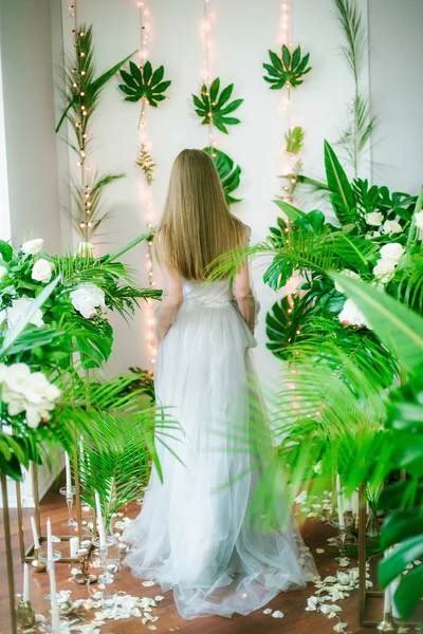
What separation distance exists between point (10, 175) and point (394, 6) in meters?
2.38

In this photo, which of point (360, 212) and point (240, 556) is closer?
point (240, 556)

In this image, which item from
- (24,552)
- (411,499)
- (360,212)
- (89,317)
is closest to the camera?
(411,499)

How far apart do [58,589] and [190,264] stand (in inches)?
53.8

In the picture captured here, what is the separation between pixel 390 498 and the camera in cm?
110

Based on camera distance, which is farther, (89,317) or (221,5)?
(221,5)

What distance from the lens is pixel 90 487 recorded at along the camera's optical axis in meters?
2.79

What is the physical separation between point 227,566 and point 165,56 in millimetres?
2952

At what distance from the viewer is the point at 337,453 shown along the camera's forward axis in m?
1.23

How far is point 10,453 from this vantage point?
52.9 inches

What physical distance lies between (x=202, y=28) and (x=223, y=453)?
2667 millimetres

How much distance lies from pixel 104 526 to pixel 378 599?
3.43 ft

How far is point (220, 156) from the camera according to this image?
165 inches

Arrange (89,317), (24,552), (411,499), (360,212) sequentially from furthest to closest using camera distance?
1. (360,212)
2. (24,552)
3. (89,317)
4. (411,499)

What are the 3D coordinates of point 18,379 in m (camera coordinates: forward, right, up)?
(1.37, -0.38, -0.12)

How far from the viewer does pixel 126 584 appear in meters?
2.76

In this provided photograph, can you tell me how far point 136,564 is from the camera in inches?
114

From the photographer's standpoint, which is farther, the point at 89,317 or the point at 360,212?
the point at 360,212

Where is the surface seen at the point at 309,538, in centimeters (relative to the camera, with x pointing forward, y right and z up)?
(316, 44, -99)

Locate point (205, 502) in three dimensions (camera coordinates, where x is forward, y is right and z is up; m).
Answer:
(2.71, -0.02, -0.71)

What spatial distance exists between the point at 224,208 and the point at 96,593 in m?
1.55

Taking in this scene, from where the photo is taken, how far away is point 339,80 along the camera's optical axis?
4.13m

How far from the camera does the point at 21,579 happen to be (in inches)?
113
